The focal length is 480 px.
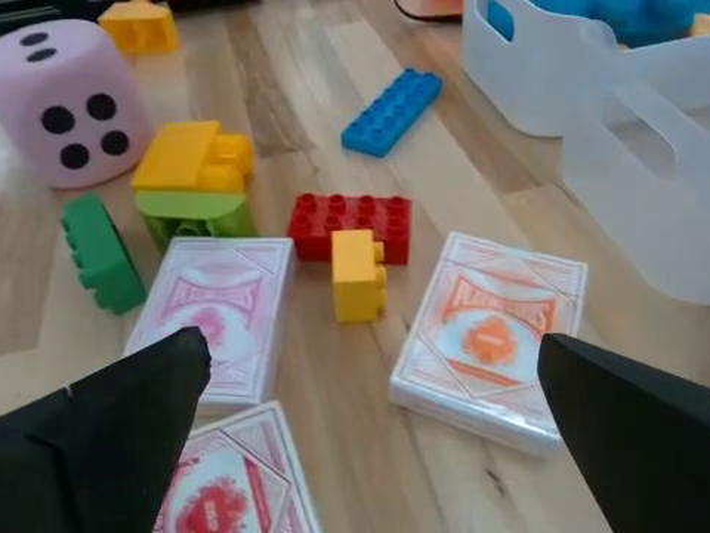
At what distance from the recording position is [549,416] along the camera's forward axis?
183 millimetres

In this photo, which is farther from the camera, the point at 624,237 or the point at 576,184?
the point at 576,184

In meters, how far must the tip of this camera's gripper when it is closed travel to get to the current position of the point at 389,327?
0.125

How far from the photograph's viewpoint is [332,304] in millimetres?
244

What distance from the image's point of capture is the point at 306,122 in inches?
13.85

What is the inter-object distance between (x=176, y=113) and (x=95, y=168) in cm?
9.1

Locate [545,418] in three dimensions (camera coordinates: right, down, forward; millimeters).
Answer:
(70, 56, 182)

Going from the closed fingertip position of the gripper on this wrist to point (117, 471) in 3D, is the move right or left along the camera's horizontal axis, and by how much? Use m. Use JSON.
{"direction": "left", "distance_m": 0.040}

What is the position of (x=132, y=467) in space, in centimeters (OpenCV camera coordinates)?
(-3.5, 3.2, 7.4)

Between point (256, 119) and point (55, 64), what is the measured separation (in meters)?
0.135

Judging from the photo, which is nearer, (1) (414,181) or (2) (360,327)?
(2) (360,327)

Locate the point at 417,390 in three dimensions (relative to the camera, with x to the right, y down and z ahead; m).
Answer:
(0.025, 0.049, 0.193)

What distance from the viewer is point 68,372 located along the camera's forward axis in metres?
0.222

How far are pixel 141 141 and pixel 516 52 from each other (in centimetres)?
24.6

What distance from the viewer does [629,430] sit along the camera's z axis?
81 mm

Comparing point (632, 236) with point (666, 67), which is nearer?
point (632, 236)

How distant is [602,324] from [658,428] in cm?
16.9

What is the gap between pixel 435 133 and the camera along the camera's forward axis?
335 millimetres

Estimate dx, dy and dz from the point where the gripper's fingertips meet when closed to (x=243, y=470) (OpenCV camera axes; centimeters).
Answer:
(-4.5, 5.5, 6.3)

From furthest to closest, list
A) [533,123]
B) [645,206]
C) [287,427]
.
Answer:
1. [533,123]
2. [645,206]
3. [287,427]

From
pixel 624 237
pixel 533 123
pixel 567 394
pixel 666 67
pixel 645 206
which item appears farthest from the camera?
pixel 533 123

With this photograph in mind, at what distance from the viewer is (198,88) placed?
39.3 cm

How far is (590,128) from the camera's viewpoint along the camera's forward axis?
0.847 feet

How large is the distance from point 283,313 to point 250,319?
0.063 ft

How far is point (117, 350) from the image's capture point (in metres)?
0.229

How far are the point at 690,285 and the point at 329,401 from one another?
17.3cm

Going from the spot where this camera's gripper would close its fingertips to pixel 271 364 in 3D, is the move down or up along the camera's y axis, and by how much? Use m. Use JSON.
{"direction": "down", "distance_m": 0.024}
